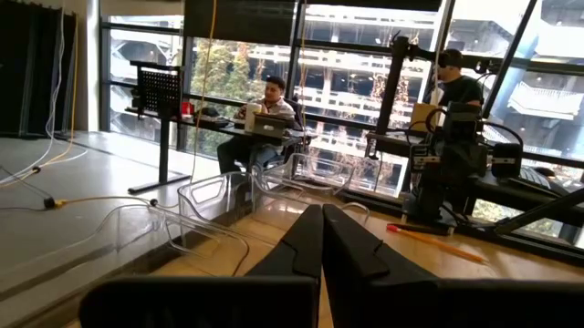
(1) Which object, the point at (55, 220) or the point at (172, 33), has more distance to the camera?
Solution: the point at (172, 33)
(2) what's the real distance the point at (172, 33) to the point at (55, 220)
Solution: 8.4 ft
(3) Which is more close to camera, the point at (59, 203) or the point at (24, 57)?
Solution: the point at (59, 203)
